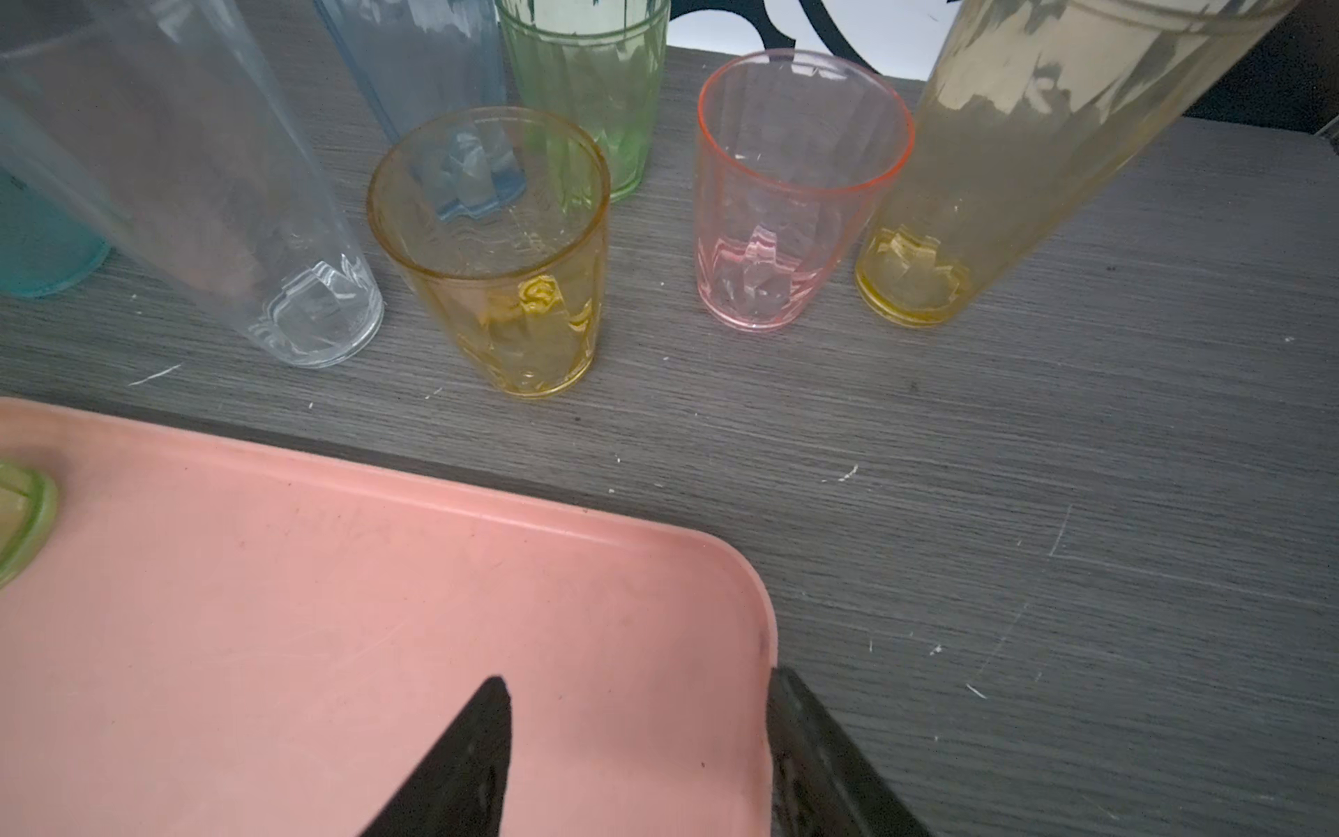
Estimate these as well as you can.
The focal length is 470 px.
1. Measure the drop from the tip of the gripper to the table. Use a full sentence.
The fingertips are 9.6 centimetres off the table.
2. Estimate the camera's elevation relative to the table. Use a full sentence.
The camera is 20.3 centimetres above the table.
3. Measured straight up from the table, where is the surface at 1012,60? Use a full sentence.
Measured up from the table, the surface at 1012,60 is at 11.7 centimetres.
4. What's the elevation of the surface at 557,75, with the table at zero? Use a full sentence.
Relative to the table, the height of the surface at 557,75 is 7.4 centimetres.
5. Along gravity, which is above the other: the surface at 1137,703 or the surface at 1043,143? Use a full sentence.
Of the surface at 1137,703 and the surface at 1043,143, the surface at 1043,143 is higher.
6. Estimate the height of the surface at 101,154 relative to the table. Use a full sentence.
Relative to the table, the height of the surface at 101,154 is 11.6 centimetres.
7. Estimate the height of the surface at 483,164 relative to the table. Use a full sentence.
The surface at 483,164 is 7.5 centimetres above the table.
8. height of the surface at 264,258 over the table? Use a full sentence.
Measured up from the table, the surface at 264,258 is at 6.6 centimetres.
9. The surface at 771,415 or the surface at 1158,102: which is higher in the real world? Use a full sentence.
The one that's higher is the surface at 1158,102.
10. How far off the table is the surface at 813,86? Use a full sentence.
The surface at 813,86 is 8.3 centimetres above the table.
